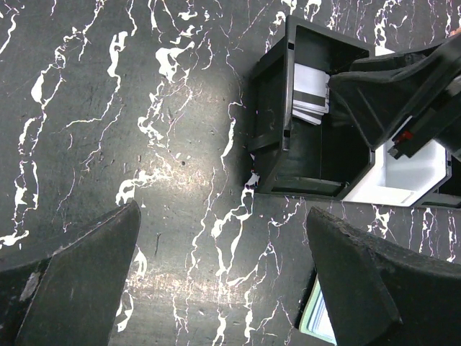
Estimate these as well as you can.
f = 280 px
fingertip-to-black tray located at (274, 122) lateral offset (cm; count right as positive): +5.1
tool tip to the white tray located at (403, 173) along axis (cm): 16.7
TCP lateral offset to the white tray located at (403, 173) (cm; use signs: + is right): +24.3
forward distance from the jaw tips along the tool axis to the black tray located at (274, 122) (cm): 15.0
